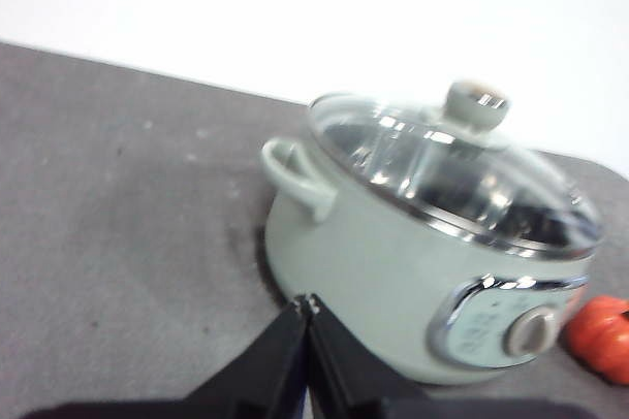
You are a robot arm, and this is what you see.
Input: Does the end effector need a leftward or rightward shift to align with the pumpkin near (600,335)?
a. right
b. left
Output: a.
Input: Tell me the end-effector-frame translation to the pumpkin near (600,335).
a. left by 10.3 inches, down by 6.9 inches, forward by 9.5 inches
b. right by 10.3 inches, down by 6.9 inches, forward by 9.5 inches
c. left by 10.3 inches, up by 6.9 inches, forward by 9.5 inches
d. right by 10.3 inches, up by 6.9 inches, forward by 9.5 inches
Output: b.
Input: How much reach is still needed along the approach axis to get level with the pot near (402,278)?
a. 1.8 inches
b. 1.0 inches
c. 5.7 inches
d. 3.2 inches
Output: c.
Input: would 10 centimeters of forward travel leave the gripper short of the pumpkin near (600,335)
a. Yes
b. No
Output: a.
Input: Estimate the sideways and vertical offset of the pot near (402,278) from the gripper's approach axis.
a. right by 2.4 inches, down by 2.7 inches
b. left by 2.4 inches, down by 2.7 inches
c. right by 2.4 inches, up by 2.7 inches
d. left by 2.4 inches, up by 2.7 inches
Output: a.
